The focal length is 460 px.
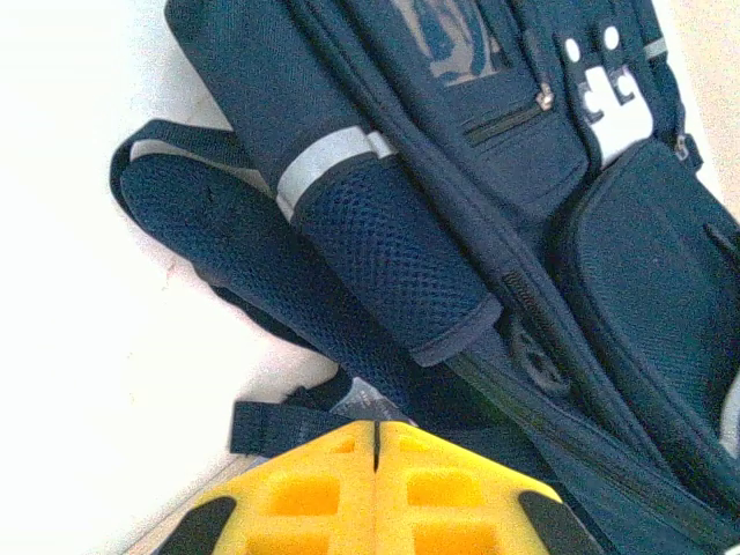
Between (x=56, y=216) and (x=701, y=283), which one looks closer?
(x=56, y=216)

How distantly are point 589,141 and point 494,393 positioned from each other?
0.556ft

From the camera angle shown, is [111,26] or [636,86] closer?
[111,26]

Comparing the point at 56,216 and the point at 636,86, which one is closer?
the point at 56,216

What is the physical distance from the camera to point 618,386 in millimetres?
175

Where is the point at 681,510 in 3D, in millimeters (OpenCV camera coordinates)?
(109, 82, 157)

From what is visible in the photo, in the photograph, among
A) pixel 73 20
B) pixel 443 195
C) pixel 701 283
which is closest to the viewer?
pixel 443 195

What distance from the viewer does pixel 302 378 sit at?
0.799 ft

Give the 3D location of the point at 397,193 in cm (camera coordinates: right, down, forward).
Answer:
(0.9, -2.9, 16.1)

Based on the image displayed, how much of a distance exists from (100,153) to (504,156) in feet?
0.601

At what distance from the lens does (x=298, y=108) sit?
6.21 inches

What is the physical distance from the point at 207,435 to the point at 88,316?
0.255 ft

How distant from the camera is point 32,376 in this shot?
189 millimetres

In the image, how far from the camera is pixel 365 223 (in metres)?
0.154

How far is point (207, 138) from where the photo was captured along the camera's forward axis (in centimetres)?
20.0

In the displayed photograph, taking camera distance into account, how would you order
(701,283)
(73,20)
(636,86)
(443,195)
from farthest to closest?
1. (636,86)
2. (701,283)
3. (73,20)
4. (443,195)

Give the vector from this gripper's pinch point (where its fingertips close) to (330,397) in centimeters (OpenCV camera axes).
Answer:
(-2.3, 2.9, 14.7)

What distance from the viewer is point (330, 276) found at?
20.8cm

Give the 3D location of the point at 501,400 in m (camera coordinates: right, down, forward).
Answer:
(0.047, 0.045, 0.164)

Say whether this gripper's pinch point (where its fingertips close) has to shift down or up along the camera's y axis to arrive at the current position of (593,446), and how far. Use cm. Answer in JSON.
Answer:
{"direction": "down", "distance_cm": 2.5}

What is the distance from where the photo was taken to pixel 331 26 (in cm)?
16.3

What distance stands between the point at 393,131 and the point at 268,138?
0.148 ft

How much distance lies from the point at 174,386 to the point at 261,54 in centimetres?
15.2

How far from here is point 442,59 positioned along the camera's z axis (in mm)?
195

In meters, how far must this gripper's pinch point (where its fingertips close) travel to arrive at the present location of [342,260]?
0.079

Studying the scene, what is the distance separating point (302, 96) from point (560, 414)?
0.472 feet

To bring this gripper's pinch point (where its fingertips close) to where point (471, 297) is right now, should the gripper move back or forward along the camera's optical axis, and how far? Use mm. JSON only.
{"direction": "forward", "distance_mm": 65}
